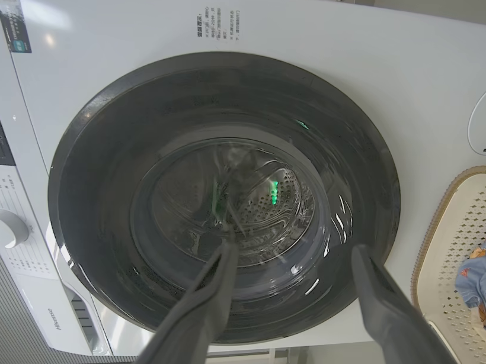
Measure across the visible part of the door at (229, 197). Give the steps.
Physical size ≈ 43.8 cm
Edges: (53, 159), (395, 234)
Size in the image = √((395 − 53)² + (234 − 159)²) = 350 px
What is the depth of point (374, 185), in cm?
37.7
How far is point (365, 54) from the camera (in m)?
0.331
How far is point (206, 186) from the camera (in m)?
0.435
